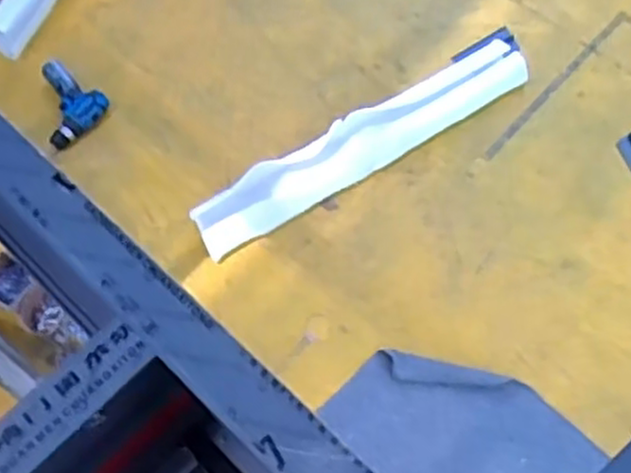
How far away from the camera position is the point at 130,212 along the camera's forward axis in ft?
5.19

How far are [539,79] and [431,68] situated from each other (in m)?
0.23

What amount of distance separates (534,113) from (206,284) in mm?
771

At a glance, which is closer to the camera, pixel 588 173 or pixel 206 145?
pixel 588 173

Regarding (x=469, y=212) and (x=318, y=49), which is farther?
(x=318, y=49)

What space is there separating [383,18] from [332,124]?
12.51 inches

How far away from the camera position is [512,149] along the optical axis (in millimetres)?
1558

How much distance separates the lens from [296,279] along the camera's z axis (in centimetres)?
150.1

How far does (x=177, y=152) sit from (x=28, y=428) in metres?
1.41

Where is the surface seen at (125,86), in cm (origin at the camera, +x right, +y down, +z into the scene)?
(-43.6, -34.4, 174.7)

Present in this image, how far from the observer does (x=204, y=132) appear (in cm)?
167.7

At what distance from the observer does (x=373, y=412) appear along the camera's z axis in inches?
54.00

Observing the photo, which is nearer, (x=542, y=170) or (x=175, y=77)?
(x=542, y=170)

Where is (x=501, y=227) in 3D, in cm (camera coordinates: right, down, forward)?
(37.0, -1.8, 148.5)

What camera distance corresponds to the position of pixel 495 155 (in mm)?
1561

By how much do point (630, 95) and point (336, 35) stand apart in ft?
2.15

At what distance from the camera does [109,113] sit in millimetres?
1720

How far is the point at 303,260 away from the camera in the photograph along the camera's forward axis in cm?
151.2

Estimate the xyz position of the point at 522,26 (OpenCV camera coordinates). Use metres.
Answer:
(0.452, -0.458, 1.630)

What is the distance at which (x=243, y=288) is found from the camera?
1.49m

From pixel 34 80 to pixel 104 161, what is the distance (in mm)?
253
